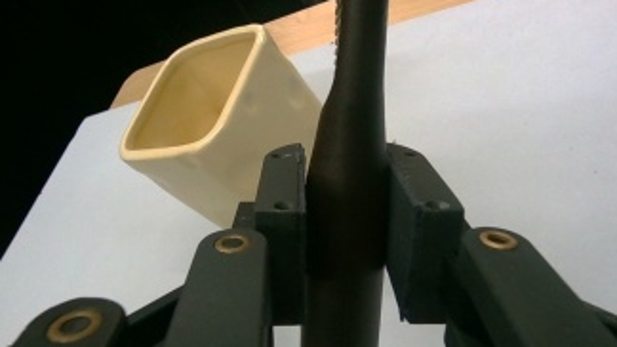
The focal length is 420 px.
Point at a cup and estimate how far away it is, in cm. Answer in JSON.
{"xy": [229, 107], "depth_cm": 18.7}
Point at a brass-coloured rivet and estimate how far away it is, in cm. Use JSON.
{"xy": [84, 317], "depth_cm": 6.2}
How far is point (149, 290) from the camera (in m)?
0.325
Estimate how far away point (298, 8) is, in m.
1.485
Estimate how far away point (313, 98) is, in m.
0.235
